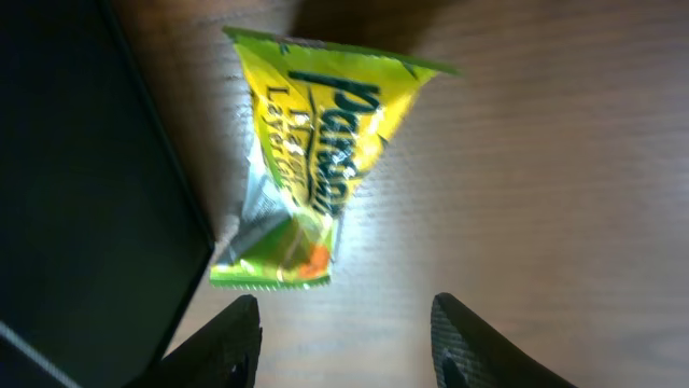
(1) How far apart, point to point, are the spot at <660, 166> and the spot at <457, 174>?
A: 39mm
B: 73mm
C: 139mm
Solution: B
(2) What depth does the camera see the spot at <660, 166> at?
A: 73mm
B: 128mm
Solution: B
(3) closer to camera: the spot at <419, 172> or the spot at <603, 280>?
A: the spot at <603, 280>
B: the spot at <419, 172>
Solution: B
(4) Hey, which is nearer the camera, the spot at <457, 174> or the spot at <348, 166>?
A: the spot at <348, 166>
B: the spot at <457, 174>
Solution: A
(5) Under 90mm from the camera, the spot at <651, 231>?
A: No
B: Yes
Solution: A
